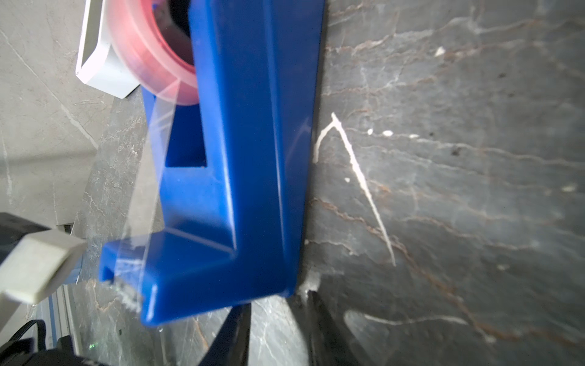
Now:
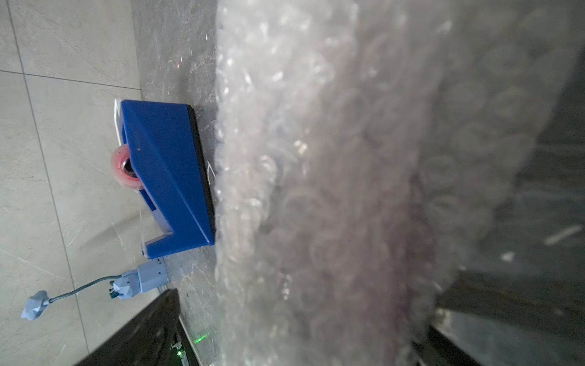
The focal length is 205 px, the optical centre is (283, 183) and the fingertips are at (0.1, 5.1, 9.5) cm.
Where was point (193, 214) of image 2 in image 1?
[283, 217]
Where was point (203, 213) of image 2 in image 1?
[296, 224]
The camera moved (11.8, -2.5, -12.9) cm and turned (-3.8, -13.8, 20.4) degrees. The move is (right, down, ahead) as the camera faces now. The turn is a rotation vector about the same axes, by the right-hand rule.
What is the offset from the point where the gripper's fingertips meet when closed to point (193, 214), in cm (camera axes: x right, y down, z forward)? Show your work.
In image 1: (283, 217)
Lens distortion: small
Without the rotation = (283, 217) rotated by (3.8, 13.8, -20.4) degrees = (342, 193)
Shift in x = 342 - 193 = 149 px
Pixels from centre = 342 - 283 = 59 px
Depth = (focal length * move right - pixels from centre * move ahead) / shift = (205 * 11.8 - 59 * (-12.9)) / 149 = (2419 - (-761.1)) / 149 = 3180.1 / 149 = 21.3 cm
Right of the camera ~ -9.2 cm
Down from the camera ~ 3.0 cm
From the fingertips = (right, down, depth) - fingertips = (-9.2, 3.0, 21.3) - (0.1, 5.1, 9.5) = (-9.3, -2.1, 11.8) cm
Between the fingers? no
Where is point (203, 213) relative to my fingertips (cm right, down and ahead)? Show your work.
In image 1: (296, 224)
Lens distortion: small
Without the rotation = (296, 224) rotated by (3.8, 13.8, -20.4) degrees = (358, 196)
Shift in x = 358 - 203 = 155 px
Pixels from centre = 358 - 283 = 75 px
Depth = (focal length * move right - pixels from centre * move ahead) / shift = (205 * 11.8 - 75 * (-12.9)) / 155 = (2419 - (-967.5)) / 155 = 3386.5 / 155 = 21.8 cm
Right of the camera ~ -8.5 cm
Down from the camera ~ 3.0 cm
From the fingertips = (right, down, depth) - fingertips = (-8.5, 3.0, 21.8) - (0.1, 5.1, 9.5) = (-8.6, -2.1, 12.3) cm
Between the fingers? no
